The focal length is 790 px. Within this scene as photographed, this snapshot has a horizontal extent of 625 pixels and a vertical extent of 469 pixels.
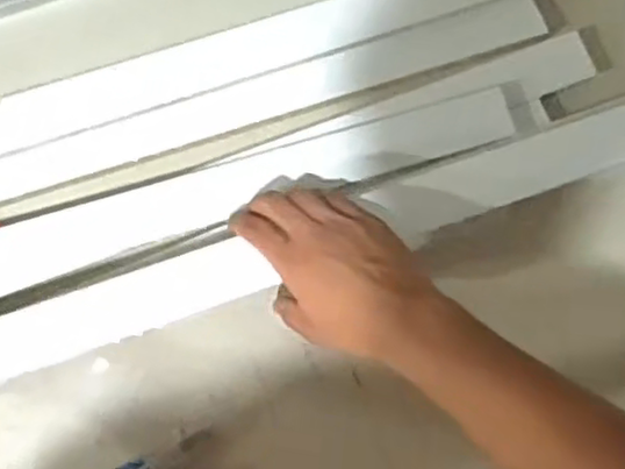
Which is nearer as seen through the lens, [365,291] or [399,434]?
[365,291]

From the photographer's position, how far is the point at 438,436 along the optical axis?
26.06 inches

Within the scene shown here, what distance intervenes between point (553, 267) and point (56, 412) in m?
0.437

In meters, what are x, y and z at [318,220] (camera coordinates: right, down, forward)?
(0.004, -0.011, 0.592)

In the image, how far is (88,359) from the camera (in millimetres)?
647

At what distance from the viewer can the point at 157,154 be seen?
665 millimetres

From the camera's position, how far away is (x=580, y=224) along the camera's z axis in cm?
72.4

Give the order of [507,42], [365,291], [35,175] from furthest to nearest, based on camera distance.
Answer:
[507,42]
[35,175]
[365,291]

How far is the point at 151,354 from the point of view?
25.71 inches

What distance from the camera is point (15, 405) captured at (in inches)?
25.19

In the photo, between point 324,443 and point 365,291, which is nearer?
point 365,291

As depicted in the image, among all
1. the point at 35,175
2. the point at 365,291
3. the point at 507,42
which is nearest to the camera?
the point at 365,291

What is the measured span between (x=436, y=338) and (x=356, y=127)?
22.2 cm

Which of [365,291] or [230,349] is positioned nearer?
[365,291]

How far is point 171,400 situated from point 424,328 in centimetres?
24.0

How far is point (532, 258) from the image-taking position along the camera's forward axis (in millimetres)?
716

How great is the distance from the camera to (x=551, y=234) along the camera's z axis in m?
0.720

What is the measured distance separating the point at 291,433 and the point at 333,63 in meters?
0.310

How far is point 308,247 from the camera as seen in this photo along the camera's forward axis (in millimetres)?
585

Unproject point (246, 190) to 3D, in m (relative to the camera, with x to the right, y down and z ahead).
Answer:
(-0.056, -0.038, 0.670)

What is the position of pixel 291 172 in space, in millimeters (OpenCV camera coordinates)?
(-19, -52, 668)

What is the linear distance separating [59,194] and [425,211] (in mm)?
302

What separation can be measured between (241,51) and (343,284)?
22.1 centimetres
